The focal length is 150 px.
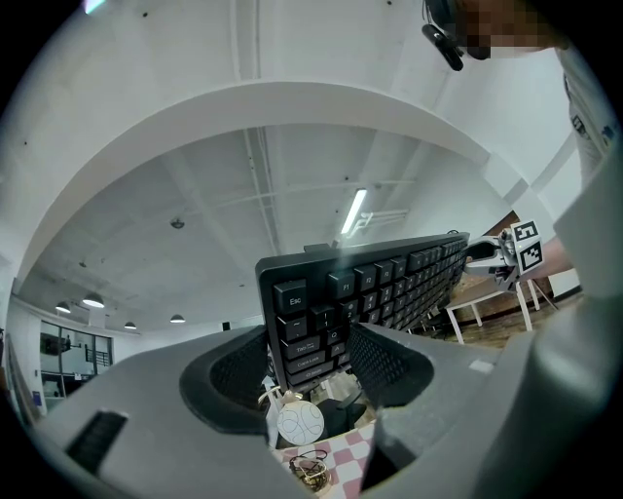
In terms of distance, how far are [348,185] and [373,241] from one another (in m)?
2.704

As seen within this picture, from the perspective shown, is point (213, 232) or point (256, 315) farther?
point (256, 315)

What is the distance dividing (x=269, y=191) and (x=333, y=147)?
137.0cm

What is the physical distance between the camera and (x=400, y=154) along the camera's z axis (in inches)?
91.86

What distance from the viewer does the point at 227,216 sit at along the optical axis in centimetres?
281.4

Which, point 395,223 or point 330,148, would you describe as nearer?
point 330,148

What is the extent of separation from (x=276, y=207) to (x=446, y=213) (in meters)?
3.457

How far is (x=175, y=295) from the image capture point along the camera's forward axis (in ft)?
14.248

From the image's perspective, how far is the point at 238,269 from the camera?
4.457m

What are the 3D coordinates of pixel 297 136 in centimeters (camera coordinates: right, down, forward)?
(-20.2, -167.9, 188.3)

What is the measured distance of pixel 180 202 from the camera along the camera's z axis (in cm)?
213.7

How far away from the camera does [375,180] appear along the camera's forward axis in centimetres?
281.3

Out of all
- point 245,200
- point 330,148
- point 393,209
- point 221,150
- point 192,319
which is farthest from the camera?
point 192,319

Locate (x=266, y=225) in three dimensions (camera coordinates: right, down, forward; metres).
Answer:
(-1.032, -0.558, 3.306)

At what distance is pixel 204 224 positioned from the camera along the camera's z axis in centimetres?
272.6

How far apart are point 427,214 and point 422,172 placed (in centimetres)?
92.1

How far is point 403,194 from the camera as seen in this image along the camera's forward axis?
3206mm

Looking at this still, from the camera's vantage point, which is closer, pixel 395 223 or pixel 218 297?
pixel 395 223

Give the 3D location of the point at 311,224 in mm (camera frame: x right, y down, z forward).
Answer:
(0, -637, 3704)

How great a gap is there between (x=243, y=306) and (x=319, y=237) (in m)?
4.797

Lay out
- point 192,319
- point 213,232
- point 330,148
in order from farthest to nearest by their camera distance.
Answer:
point 192,319 → point 213,232 → point 330,148

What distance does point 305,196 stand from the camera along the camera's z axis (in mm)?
2920

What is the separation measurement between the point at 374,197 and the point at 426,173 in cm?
127.5
